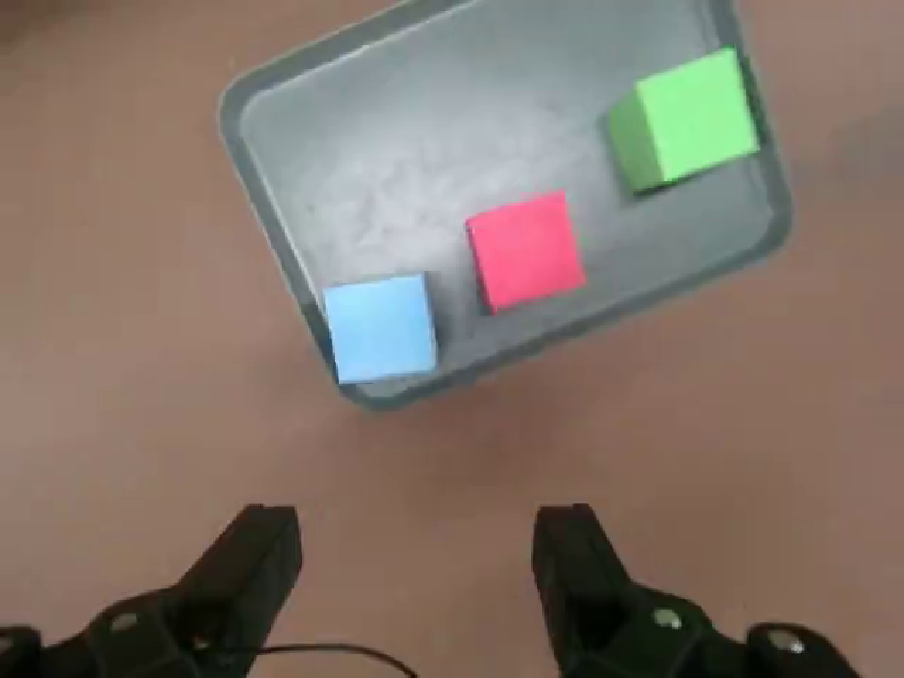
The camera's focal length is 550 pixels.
Tell me the distance from the viewpoint to the green cube at (682,123). Answer in a sentence.
The distance from the camera to the green cube at (682,123) is 12.5 inches.
Can I get the width of the red block at (526,246)? Answer in a sentence.
Width-wise, the red block at (526,246) comes in at 2.4 inches.
The blue square foam block at (382,321) width? Answer in a sentence.
The real-world width of the blue square foam block at (382,321) is close to 2.5 inches.
Work out how far the blue square foam block at (382,321) is from the red block at (526,246). Answer in a sentence.
The blue square foam block at (382,321) and the red block at (526,246) sit about 3.9 inches from each other.
Estimate the camera's range to the gray tray at (441,112). Answer in a sentence.
The distance from the camera to the gray tray at (441,112) comes out to 14.7 inches.
